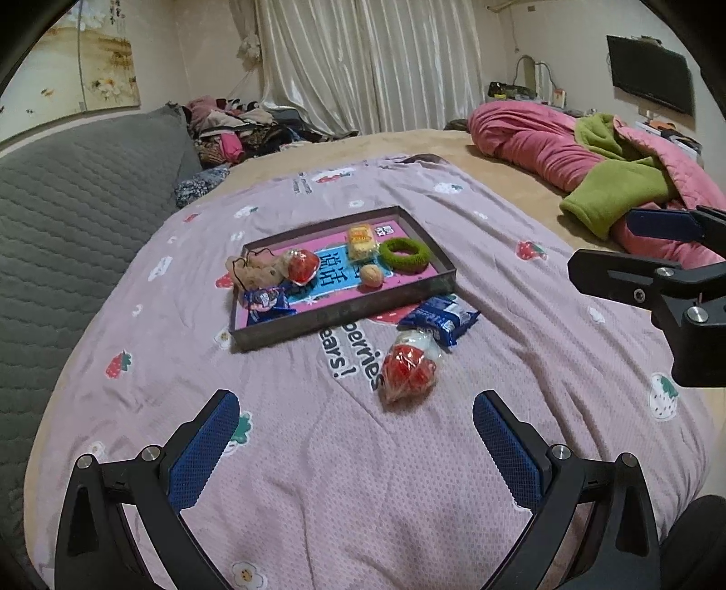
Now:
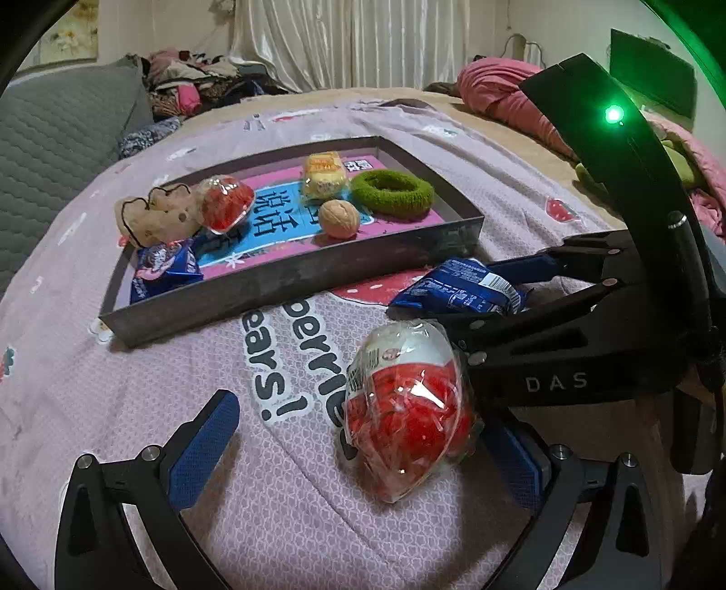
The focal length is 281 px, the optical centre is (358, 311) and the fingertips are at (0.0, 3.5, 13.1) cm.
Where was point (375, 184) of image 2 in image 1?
[394, 248]
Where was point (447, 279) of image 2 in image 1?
[427, 308]
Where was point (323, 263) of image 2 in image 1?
[364, 303]
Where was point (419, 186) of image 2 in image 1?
[420, 251]
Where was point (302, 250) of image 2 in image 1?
[351, 296]
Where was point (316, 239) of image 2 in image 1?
[359, 288]
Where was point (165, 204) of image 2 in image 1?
[258, 263]
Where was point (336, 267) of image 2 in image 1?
[371, 305]
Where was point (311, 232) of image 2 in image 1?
[355, 283]
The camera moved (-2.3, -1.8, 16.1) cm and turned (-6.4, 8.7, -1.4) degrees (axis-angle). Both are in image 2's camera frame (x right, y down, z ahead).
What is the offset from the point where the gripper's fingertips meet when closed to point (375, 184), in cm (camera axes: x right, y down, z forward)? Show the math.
Same point in image 1: (394, 248)
Lens distortion: too large to triangulate
Estimated depth ≈ 27.0 cm
Right of the camera ≈ 1.8 cm
Down from the camera ≈ -13.2 cm
From the fingertips = (right, down, depth) − fingertips = (1.8, -13.2, 27.0) − (0.0, 3.5, 13.1) = (1.8, -16.7, 13.9) cm
Between the fingers? no
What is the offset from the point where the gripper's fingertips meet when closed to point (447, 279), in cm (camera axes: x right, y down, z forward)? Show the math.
Same point in image 1: (427, 308)
Lens distortion: small
Without the rotation = (427, 308) rotated by (6.4, -8.7, 1.4) degrees = (384, 278)
Disparity in x = 384 − 447 = -63 px
Pixels from centre = 384 − 358 = 26 px
Depth = (focal length × move right − pixels from centre × move ahead) / disparity = (281 × (-2.3) − 26 × 16.1) / (-63) = (-646.3 − 418.6) / (-63) = -1064.9 / (-63) = 16.9 cm
Right of the camera ≈ 5.5 cm
Down from the camera ≈ -2.0 cm
From the fingertips = (right, down, depth) − fingertips = (5.5, -2.0, 16.9) − (0.0, 3.5, 13.1) = (5.5, -5.5, 3.8) cm
Between the fingers? no
